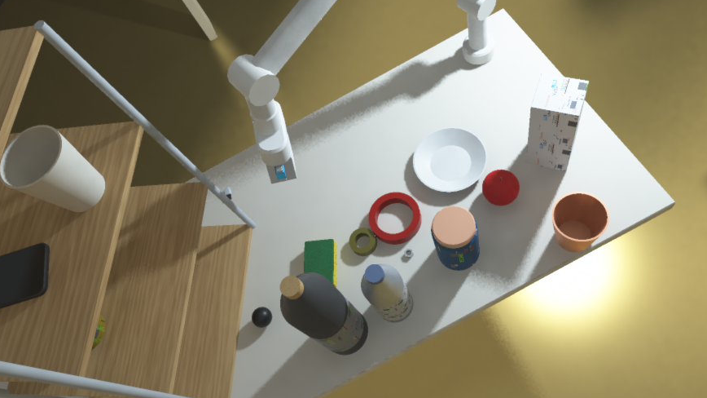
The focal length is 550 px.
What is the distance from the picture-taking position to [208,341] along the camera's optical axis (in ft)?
3.56

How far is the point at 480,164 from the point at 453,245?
247 mm

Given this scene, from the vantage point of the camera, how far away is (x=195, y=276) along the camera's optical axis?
3.781 ft

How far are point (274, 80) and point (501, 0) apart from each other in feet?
5.41

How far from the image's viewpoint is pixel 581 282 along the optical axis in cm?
164.3

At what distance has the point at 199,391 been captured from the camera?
104.7 cm

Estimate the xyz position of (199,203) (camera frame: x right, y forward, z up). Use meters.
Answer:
(-0.274, 0.978, -0.008)

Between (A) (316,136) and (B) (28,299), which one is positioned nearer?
(B) (28,299)

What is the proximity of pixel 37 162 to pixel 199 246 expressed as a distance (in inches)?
18.56

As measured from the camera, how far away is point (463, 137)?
1134 millimetres

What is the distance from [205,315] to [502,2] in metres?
1.69

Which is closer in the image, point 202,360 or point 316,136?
point 202,360

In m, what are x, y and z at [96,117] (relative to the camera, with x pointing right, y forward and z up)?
(-1.122, 2.410, 0.354)

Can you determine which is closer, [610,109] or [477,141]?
[477,141]

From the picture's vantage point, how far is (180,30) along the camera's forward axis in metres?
2.52

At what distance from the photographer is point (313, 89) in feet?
7.19

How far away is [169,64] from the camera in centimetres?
244.0
